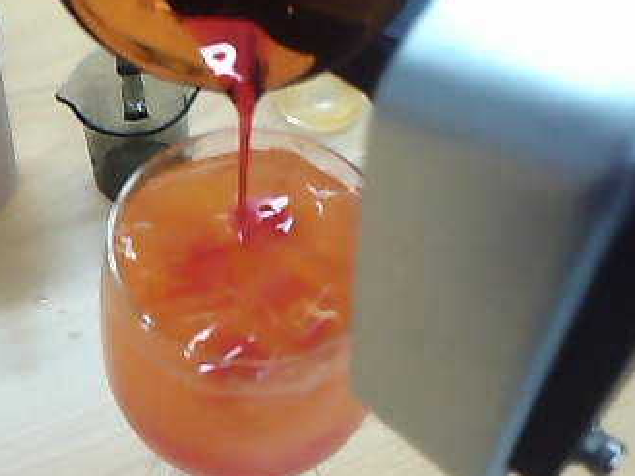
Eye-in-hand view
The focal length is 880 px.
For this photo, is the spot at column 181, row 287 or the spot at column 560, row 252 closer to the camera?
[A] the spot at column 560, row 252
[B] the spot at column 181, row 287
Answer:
A
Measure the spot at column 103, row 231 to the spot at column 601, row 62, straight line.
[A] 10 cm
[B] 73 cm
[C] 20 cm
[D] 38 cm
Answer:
D
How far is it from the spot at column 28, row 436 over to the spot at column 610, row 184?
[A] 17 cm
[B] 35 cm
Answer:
B
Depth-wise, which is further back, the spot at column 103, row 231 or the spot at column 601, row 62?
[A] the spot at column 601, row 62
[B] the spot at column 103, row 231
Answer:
B
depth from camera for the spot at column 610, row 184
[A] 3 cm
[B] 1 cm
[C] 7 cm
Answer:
C
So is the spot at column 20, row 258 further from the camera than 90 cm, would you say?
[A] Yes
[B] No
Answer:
B
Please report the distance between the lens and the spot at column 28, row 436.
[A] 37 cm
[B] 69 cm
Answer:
A
